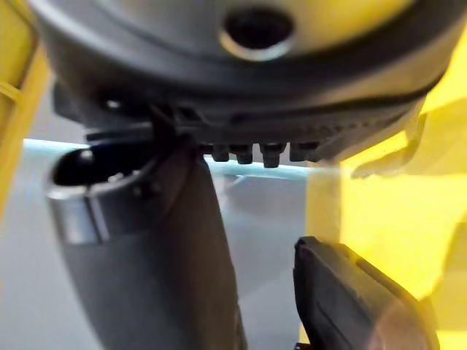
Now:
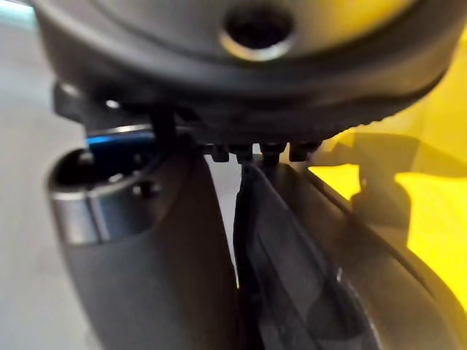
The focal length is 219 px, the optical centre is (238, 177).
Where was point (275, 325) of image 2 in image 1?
out of view
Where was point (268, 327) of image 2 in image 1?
out of view
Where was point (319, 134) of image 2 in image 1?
on the gripper
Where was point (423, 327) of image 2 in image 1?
out of view
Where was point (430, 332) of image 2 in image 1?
out of view
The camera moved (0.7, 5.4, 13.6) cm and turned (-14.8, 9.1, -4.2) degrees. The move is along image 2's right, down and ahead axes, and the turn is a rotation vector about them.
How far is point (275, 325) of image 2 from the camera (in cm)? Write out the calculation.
In image 1: out of view, so can't triangulate
Depth ≈ 8.2 cm
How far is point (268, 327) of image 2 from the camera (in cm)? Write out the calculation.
In image 1: out of view, so can't triangulate
Depth ≈ 8.3 cm
